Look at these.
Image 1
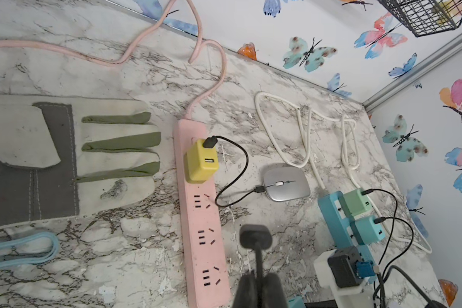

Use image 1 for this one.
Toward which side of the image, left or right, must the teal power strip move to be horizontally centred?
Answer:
left
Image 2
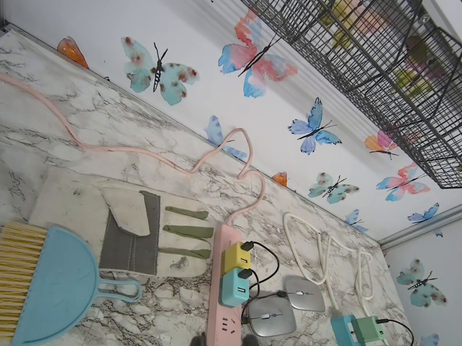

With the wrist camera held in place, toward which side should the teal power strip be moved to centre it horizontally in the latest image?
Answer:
left
